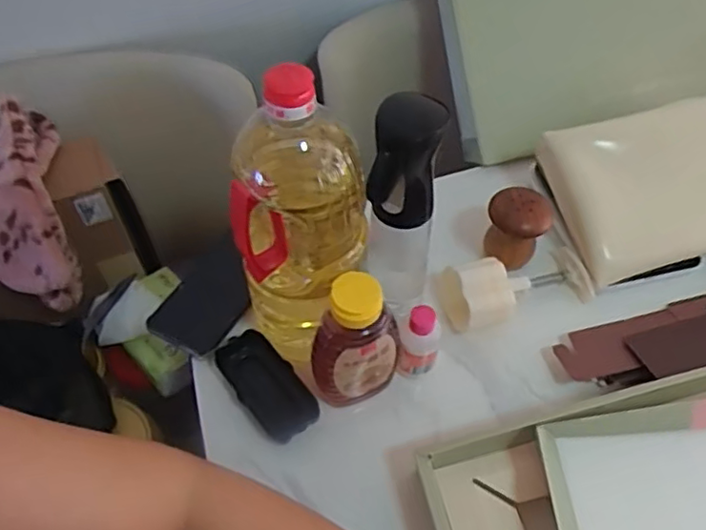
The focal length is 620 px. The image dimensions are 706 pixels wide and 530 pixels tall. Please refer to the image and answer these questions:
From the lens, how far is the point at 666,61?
2.798ft

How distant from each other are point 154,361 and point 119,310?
0.280 feet

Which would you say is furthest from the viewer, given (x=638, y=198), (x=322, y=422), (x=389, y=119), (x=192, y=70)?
(x=192, y=70)

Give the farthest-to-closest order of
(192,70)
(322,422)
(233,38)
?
(233,38) > (192,70) > (322,422)

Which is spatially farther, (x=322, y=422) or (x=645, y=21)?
(x=645, y=21)

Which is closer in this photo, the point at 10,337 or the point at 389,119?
the point at 389,119

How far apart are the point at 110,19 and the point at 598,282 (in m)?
0.775

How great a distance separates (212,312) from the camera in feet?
2.050

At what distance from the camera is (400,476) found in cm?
54.5

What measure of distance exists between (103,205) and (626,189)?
1.846 ft

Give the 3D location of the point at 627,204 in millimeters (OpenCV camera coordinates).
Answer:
(276, -61, 628)

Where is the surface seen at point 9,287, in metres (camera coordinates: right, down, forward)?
(-0.368, 0.024, 0.669)

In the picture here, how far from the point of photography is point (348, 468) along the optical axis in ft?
1.796

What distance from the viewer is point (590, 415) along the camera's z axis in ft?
1.617

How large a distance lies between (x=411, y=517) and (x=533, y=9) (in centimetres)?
64.6

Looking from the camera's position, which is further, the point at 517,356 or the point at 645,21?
the point at 645,21

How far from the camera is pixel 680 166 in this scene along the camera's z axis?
0.609 metres

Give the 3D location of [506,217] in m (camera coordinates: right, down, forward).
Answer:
(0.152, -0.047, 0.621)

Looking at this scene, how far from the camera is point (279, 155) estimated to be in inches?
19.61

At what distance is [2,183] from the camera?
64.5 centimetres

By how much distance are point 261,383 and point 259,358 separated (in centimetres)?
2.5

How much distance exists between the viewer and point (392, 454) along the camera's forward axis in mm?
553

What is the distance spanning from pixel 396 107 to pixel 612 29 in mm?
519
